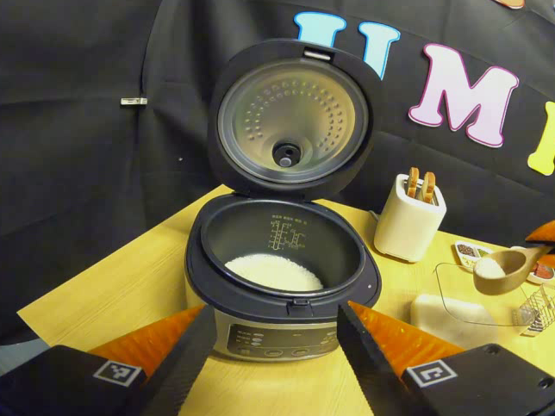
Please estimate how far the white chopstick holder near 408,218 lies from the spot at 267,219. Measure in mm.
roughly 319mm
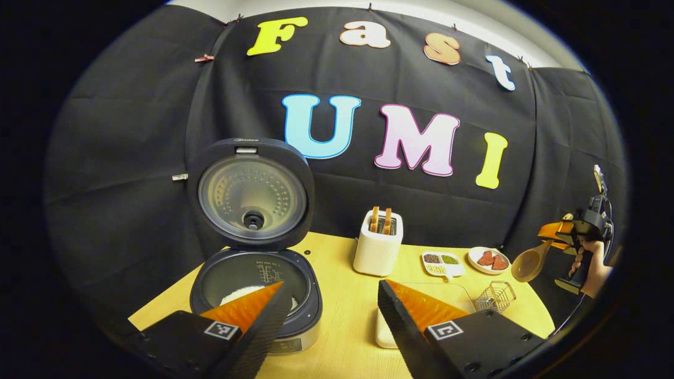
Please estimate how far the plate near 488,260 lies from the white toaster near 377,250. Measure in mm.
roughly 504mm
